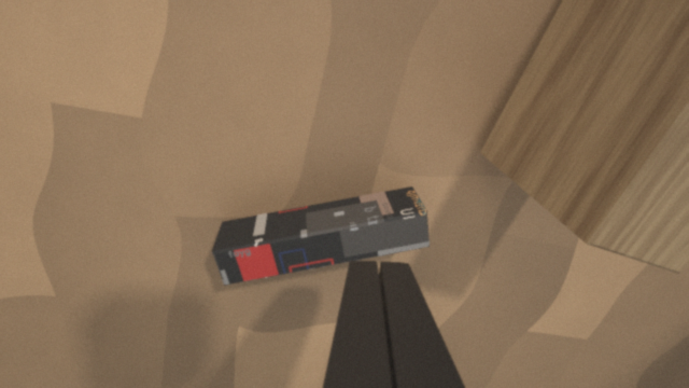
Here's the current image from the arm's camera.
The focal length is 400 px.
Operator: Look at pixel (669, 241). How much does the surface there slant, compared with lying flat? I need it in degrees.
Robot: 0 degrees
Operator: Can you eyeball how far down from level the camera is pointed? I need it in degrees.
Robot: 64 degrees
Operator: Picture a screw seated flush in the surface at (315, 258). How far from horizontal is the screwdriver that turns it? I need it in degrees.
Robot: 90 degrees
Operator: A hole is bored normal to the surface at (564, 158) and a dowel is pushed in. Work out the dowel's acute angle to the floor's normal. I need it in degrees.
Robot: 90 degrees
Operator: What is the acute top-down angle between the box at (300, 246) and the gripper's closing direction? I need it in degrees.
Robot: 11 degrees
